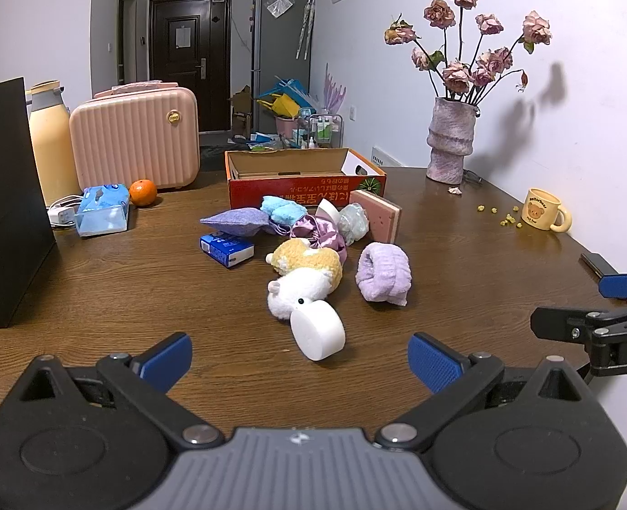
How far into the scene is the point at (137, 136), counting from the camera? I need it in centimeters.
65.4
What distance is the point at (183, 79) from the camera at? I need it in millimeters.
4185
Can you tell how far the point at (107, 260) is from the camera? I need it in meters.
0.497
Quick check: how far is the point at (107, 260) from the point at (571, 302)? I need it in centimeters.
80.7
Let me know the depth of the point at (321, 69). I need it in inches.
105.3
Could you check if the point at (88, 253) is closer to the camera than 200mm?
No.
